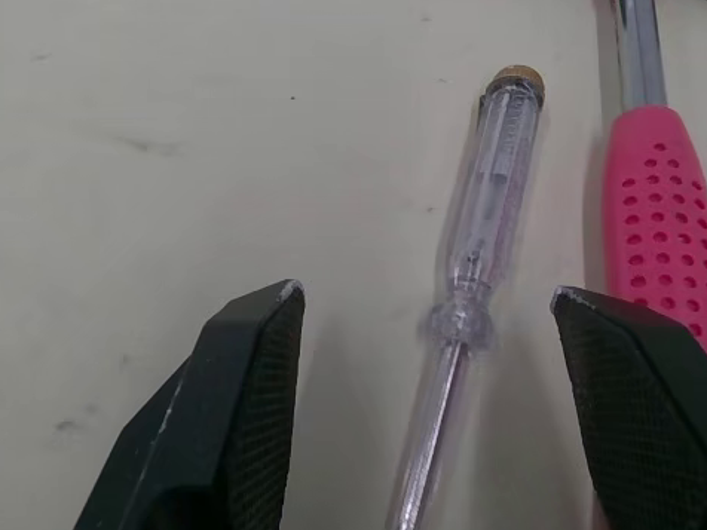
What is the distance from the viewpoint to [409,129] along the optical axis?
129 mm

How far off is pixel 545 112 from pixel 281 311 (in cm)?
8.3

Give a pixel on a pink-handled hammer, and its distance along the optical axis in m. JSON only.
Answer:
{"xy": [660, 226], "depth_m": 0.107}

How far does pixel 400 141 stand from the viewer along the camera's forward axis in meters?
0.128

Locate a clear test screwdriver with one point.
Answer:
(468,300)

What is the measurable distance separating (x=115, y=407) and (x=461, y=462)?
2.33 inches

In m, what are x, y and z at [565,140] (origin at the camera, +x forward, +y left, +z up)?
(0.131, -0.049, 0.029)

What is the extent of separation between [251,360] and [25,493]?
0.052 m

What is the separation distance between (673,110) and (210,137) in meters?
0.101

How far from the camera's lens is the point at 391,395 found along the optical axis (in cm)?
10.2

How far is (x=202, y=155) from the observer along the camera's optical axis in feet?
0.405

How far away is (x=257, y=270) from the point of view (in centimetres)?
11.2

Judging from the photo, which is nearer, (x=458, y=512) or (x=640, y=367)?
(x=640, y=367)

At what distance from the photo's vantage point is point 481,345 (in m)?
0.106

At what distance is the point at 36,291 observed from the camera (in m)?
0.110

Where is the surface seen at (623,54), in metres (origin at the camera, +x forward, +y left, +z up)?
(0.137, -0.066, 0.052)

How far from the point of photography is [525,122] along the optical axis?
12.6 centimetres

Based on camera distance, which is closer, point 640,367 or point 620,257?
point 640,367
